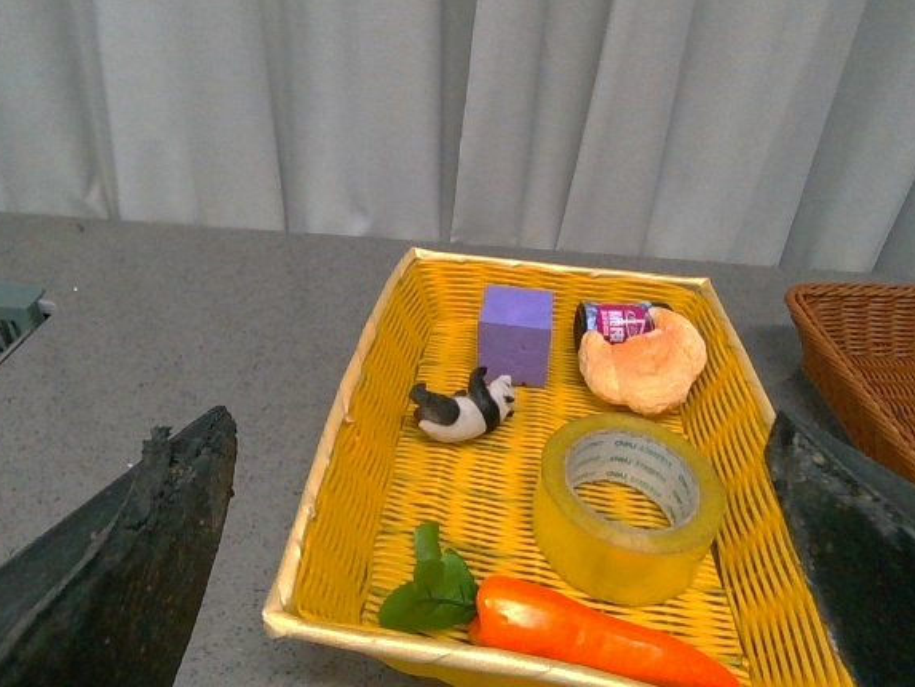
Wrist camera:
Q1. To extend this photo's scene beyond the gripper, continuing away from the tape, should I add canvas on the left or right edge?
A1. Left.

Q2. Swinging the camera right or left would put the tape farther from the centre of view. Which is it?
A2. Left.

